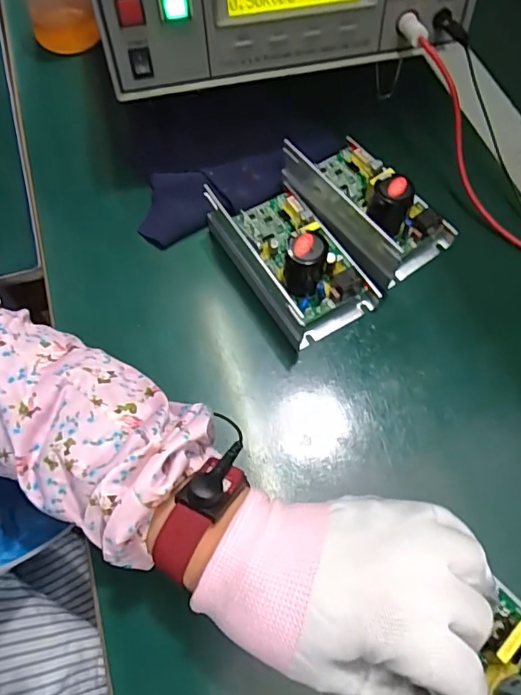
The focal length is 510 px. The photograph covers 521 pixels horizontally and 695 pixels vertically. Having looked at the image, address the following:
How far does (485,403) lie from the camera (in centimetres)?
35.6

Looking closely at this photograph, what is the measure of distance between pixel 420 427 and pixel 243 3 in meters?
0.318

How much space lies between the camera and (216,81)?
0.392 metres

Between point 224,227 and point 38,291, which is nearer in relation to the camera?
point 224,227

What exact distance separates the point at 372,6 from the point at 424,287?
0.209 meters

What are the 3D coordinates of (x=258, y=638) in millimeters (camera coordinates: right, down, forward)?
(-1, 125, 219)

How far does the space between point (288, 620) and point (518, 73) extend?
1.338 meters

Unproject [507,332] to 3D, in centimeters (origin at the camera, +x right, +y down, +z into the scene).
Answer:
(18.3, -1.1, 37.9)

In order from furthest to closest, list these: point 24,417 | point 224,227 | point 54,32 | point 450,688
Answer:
point 54,32 → point 224,227 → point 24,417 → point 450,688

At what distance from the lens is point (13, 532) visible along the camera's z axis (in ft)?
1.162

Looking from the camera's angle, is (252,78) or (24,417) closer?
(24,417)

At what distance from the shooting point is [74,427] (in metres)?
0.260

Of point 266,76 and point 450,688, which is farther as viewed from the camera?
point 266,76

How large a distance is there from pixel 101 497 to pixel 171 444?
0.133 ft

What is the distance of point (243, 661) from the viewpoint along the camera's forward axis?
0.281m

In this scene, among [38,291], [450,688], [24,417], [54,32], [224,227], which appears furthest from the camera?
[54,32]

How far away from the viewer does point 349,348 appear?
0.369 meters

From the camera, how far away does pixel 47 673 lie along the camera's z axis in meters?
0.327

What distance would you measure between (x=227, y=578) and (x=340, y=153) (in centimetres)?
34.7

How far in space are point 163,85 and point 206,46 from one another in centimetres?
4.2

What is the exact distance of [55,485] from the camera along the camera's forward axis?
0.851ft

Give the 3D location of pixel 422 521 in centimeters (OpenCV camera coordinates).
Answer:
(7.6, 8.1, 23.9)

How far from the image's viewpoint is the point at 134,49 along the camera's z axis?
35.9cm
